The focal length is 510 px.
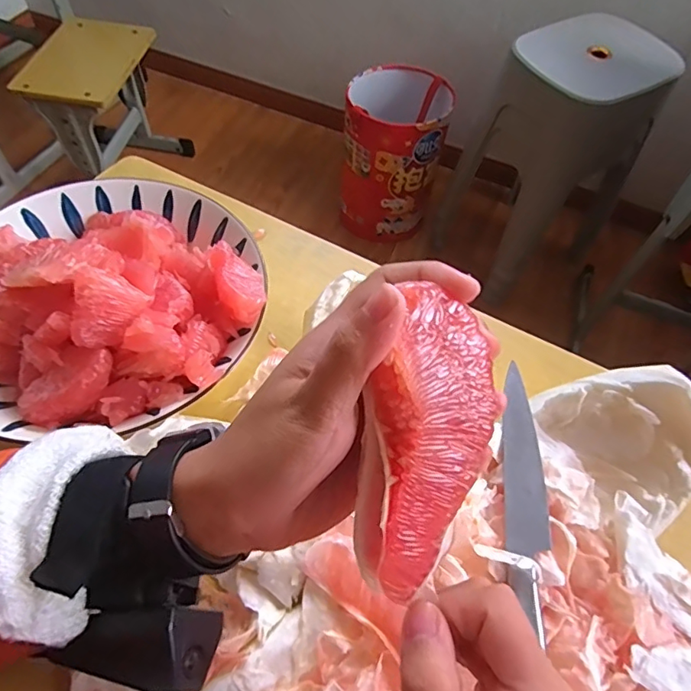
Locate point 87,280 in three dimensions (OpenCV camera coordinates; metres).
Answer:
(-0.142, -0.036, 0.279)

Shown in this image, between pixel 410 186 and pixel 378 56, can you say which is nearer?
pixel 410 186

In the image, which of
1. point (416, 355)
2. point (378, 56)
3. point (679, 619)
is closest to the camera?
point (416, 355)

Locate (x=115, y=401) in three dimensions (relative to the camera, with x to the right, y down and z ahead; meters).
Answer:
(-0.128, 0.031, 0.283)

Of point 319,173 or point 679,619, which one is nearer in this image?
point 679,619

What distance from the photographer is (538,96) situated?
1012mm

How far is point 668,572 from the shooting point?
287mm

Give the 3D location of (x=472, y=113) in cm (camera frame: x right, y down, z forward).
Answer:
(36.7, -66.8, 146.1)

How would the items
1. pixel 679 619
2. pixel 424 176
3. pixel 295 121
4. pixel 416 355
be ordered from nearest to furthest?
pixel 416 355 → pixel 679 619 → pixel 424 176 → pixel 295 121

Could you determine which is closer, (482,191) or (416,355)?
(416,355)

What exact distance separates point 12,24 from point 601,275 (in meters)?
2.099

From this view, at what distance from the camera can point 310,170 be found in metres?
1.644

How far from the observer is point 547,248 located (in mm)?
1463

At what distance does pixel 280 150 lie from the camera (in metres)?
1.637

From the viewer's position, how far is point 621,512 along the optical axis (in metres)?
0.288

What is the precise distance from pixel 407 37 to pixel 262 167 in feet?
1.846

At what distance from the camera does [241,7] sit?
5.001ft

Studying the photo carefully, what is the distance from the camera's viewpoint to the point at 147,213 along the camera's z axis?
369 mm

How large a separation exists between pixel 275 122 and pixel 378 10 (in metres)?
0.461

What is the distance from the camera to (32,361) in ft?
0.953

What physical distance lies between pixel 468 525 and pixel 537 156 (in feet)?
3.241

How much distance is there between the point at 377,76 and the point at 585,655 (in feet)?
4.152

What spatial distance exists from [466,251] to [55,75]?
109.1 cm
